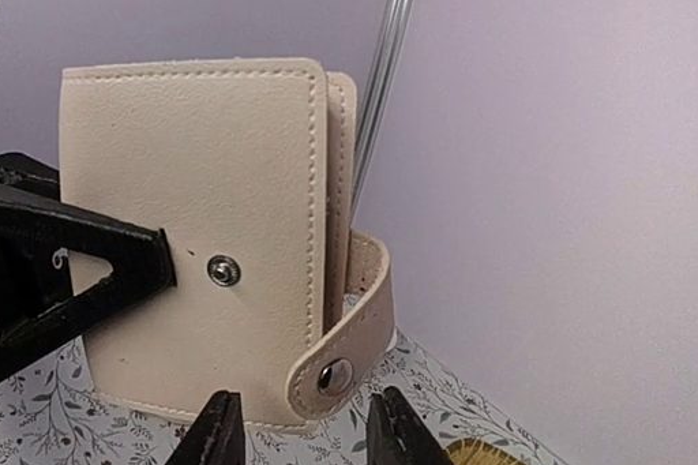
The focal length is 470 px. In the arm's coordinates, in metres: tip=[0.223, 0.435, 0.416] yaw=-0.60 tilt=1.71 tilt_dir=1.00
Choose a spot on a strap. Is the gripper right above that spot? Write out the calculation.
Strap: at (359, 340)
Spot straight below the gripper: (305, 408)
Error right in the picture ≈ 0.010 m
Error up in the picture ≈ 0.013 m
Picture right, in the arm's axes = (cos(yaw), sin(yaw)) = (cos(-0.60), sin(-0.60)) = (0.825, -0.565)
Picture up, in the arm's axes = (-sin(yaw), cos(yaw)) = (0.565, 0.825)
Move = error right × picture right + error up × picture up = 0.010 × (0.825, -0.565) + 0.013 × (0.565, 0.825) = (0.016, 0.005) m
Target = tip + move = (0.223, 0.435) + (0.016, 0.005) = (0.239, 0.440) m
Length of the move = √(0.016² + 0.005²) = 0.017 m
Lined up (within 0.02 m)? 0.017 < 0.02, so yes
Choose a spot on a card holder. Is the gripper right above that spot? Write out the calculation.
Card holder: at (225, 153)
Spot straight below the gripper: (305, 408)
Error right in the picture ≈ -0.027 m
Error up in the picture ≈ 0.029 m
Picture right, in the arm's axes = (cos(yaw), sin(yaw)) = (cos(-0.60), sin(-0.60)) = (0.825, -0.565)
Picture up, in the arm's axes = (-sin(yaw), cos(yaw)) = (0.565, 0.825)
Move = error right × picture right + error up × picture up = -0.027 × (0.825, -0.565) + 0.029 × (0.565, 0.825) = (-0.006, 0.039) m
Target = tip + move = (0.223, 0.435) + (-0.006, 0.039) = (0.217, 0.474) m
Length of the move = √((-0.006)² + 0.039²) = 0.039 m
Lined up (within 0.02 m)? 0.039 ≥ 0.02, so no
